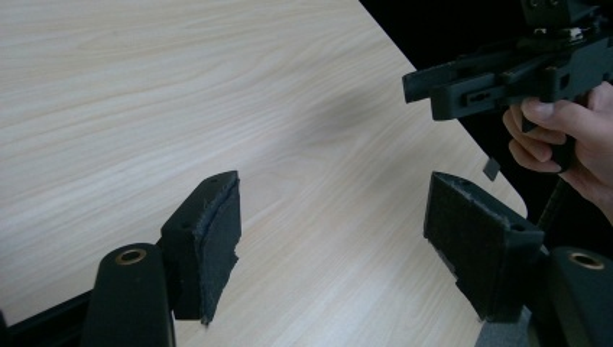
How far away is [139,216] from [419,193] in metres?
0.289

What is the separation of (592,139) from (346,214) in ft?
0.637

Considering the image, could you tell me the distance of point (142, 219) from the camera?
0.217 metres

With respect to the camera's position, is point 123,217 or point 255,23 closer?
point 123,217

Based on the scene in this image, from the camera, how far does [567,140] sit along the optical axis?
9.72 inches

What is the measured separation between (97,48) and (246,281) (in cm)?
22.5

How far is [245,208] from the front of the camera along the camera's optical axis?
256 mm

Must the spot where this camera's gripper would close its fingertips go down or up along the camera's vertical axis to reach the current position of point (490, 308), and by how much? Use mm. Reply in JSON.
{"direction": "down", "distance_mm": 24}

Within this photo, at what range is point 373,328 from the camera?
262 mm

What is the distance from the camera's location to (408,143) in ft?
1.301

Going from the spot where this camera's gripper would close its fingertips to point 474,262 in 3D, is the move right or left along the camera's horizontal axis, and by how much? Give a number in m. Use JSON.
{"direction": "right", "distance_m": 0.032}

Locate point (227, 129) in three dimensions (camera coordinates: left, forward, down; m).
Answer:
(0.071, 0.282, -0.040)

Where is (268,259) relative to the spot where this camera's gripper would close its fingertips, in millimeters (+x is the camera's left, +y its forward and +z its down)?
(40, 133, 60)

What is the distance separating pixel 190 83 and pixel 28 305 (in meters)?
0.197

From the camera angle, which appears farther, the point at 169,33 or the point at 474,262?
the point at 169,33

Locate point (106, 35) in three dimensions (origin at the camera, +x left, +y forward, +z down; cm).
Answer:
(17.1, 26.6, -11.8)

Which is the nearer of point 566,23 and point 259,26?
point 566,23

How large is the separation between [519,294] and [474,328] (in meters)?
0.302

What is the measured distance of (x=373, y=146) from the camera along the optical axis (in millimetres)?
363

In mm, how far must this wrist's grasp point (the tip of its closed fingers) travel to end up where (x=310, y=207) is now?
174

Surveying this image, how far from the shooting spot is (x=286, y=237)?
0.861ft

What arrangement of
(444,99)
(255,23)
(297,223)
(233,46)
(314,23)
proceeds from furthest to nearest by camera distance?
(314,23) → (255,23) → (233,46) → (297,223) → (444,99)

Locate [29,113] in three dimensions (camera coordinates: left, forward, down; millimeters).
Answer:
(190, 213, -41)

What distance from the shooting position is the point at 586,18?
0.694 feet

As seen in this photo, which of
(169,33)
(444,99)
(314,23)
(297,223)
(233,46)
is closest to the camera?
(444,99)

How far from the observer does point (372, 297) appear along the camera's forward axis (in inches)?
10.82

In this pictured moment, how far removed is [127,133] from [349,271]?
212 mm
